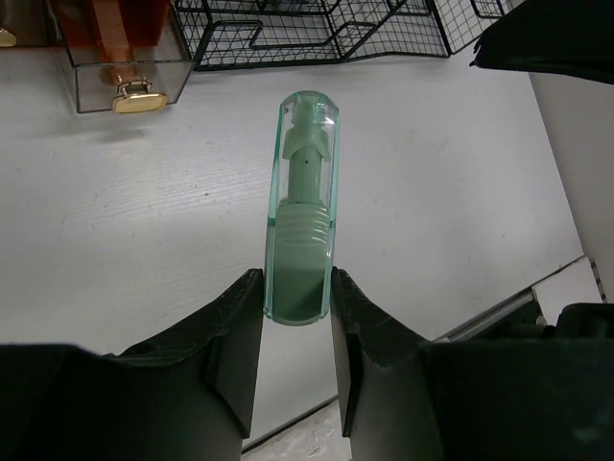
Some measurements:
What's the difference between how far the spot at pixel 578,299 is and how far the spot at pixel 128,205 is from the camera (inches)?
12.5 inches.
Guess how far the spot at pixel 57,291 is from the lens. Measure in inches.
10.5 inches.
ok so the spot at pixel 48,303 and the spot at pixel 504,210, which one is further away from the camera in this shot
The spot at pixel 504,210.
